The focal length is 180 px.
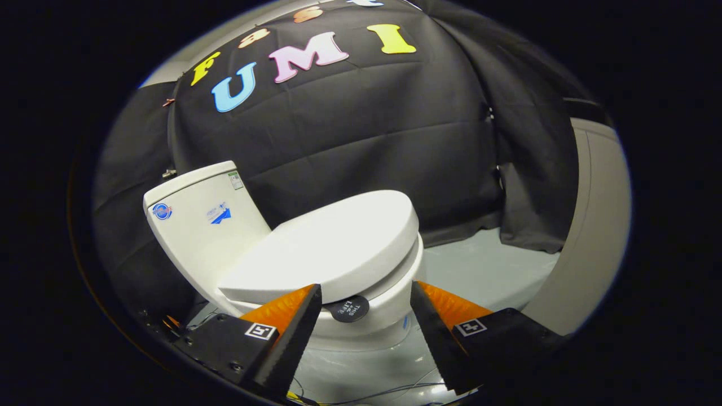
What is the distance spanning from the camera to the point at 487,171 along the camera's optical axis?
69.0 centimetres

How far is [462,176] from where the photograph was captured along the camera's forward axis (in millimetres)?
707

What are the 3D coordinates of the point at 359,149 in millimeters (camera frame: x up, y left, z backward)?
(272, 26, -685)

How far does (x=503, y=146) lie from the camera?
0.598m

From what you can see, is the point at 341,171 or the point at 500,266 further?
the point at 341,171

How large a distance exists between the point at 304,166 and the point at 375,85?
1.592ft

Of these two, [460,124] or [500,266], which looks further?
[460,124]

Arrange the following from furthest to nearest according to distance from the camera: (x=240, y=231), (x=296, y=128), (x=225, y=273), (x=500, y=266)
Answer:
1. (x=296, y=128)
2. (x=500, y=266)
3. (x=240, y=231)
4. (x=225, y=273)

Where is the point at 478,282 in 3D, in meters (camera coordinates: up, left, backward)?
(-0.274, -0.369, -0.486)

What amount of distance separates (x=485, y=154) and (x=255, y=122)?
1.043 m

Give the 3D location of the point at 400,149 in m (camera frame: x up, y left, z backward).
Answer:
(0.273, -0.133, -0.679)

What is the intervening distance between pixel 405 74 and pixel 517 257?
0.950 meters

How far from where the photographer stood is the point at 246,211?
42.5 centimetres

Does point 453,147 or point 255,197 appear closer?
point 453,147

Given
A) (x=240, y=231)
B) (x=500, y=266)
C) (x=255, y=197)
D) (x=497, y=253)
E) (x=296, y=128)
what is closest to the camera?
(x=240, y=231)

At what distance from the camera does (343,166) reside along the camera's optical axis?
2.339 ft

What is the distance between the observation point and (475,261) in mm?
584

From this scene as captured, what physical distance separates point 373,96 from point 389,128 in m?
0.173

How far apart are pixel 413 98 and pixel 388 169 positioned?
35.9 centimetres

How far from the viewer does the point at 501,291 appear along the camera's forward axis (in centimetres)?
41.2

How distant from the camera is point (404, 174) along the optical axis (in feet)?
2.349

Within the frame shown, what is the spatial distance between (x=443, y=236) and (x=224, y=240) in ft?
2.691

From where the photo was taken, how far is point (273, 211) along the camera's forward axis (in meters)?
0.796
